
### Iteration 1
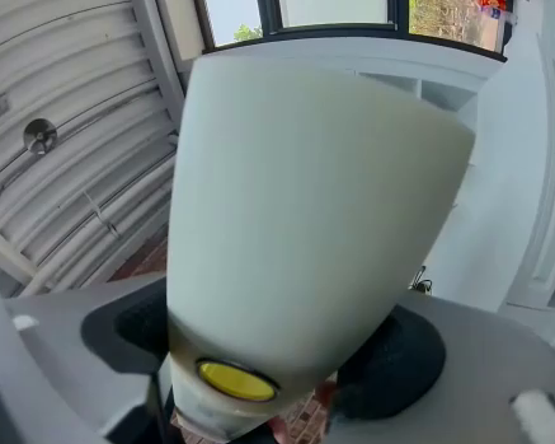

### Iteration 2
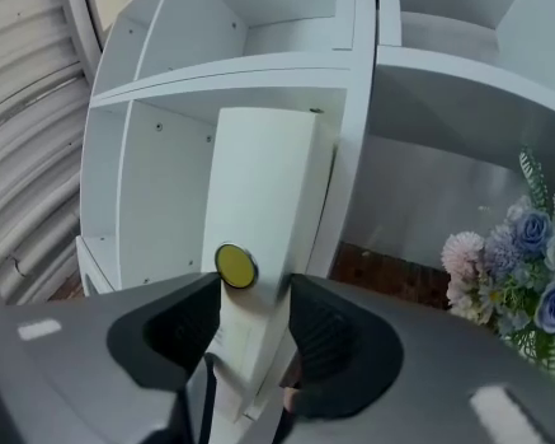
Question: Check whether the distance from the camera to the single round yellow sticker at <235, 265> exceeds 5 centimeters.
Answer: Yes

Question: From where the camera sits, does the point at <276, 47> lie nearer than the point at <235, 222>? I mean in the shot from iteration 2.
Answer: No

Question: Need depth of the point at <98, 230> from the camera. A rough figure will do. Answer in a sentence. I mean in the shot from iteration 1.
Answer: The depth is 100 centimeters.

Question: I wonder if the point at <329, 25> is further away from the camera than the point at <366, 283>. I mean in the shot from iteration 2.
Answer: No

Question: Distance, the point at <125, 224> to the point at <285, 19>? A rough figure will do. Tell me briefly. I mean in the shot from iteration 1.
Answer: Just about 182 centimeters.

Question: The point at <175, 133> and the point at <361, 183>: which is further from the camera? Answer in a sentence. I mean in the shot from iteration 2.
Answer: The point at <361, 183> is the more distant one.

